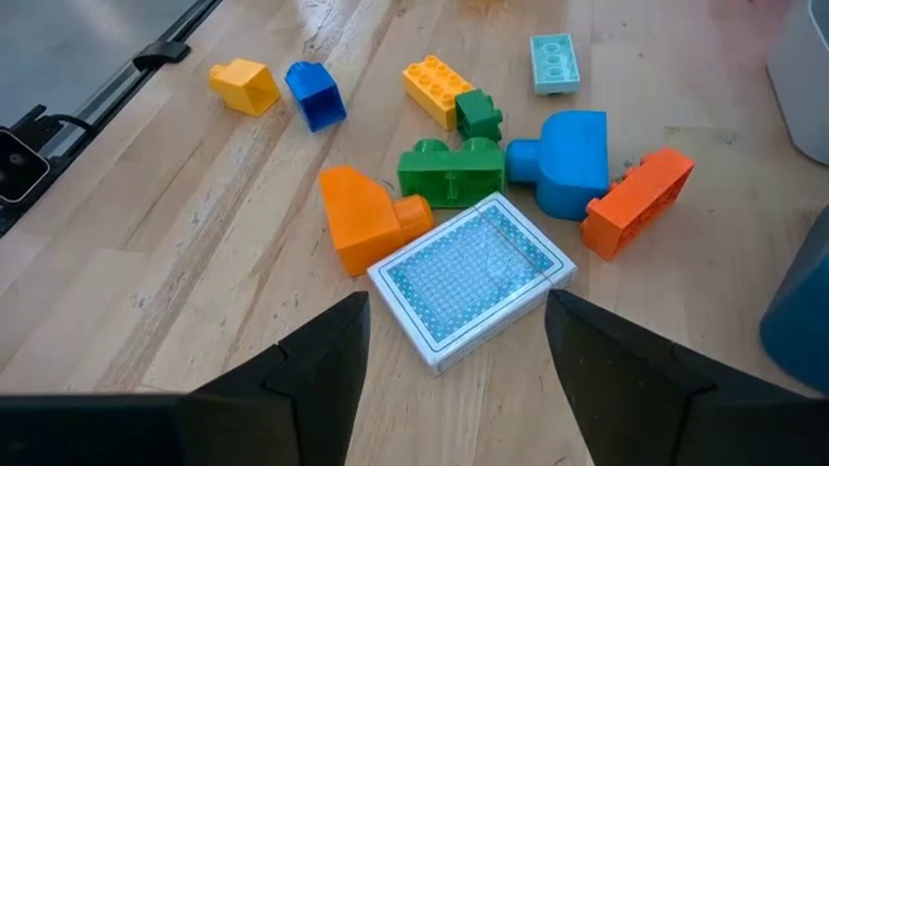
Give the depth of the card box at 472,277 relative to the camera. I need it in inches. 9 inches
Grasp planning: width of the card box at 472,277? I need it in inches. 4 inches
